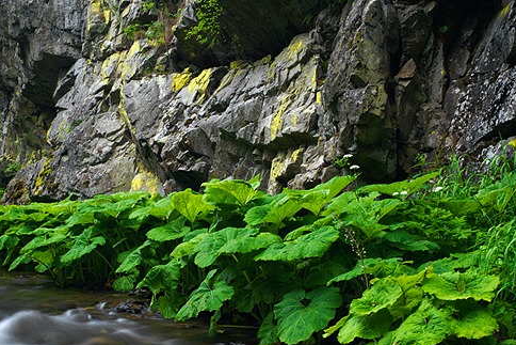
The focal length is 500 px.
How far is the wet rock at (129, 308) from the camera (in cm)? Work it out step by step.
Opposite edges: (111, 309), (148, 311)
Real size ≈ 36.1 cm
Size in pixels = √((148 - 111)² + (311 - 309)²) = 37 px
Distance = focal length · real size / size in pixels = 500 · 36.1 / 37 = 487.8 cm
